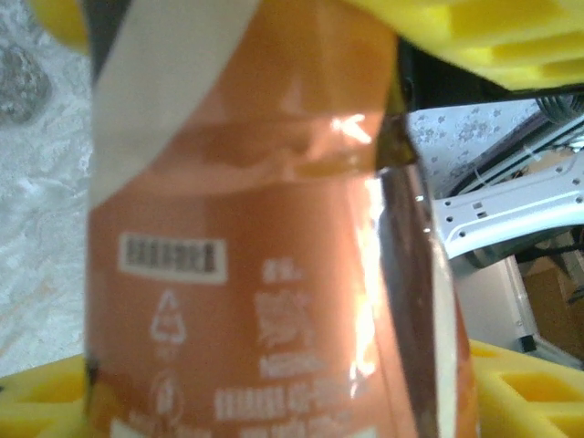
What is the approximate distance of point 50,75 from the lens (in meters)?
0.386

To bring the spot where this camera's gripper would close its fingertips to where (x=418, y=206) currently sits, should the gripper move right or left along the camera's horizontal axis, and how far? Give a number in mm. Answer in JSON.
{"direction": "right", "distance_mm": 17}

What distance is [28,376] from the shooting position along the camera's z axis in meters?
0.068

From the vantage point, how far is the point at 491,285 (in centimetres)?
73.5

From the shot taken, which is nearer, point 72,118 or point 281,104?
point 281,104

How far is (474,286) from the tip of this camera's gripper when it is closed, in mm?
697

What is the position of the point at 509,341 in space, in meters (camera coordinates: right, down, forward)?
(0.401, 0.230, 0.667)

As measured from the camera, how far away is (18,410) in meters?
0.058

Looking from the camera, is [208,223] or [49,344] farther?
[49,344]

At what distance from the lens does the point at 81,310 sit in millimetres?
293

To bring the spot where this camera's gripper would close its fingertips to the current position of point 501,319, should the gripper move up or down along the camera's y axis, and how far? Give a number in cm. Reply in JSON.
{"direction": "down", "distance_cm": 16.0}

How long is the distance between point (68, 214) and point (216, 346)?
34.2 cm

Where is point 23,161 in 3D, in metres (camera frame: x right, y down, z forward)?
(-0.251, -0.053, 0.325)

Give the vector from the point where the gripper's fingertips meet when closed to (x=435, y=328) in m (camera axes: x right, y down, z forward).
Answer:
(0.020, -0.018, -0.038)

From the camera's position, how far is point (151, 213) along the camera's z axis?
0.048 metres

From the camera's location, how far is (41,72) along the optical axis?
1.250ft

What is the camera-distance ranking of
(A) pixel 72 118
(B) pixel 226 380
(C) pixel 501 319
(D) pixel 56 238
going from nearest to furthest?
(B) pixel 226 380 → (D) pixel 56 238 → (A) pixel 72 118 → (C) pixel 501 319

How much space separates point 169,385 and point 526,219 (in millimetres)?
370

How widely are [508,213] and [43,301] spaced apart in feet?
1.345

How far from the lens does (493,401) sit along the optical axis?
0.194 feet

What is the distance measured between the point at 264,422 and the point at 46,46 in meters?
0.503

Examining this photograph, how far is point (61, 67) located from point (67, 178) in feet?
0.497

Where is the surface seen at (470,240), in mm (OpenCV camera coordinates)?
(166, 20, 340)

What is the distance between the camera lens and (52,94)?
0.376 meters

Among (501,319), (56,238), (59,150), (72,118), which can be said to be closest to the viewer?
(56,238)

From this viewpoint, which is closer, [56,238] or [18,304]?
[18,304]
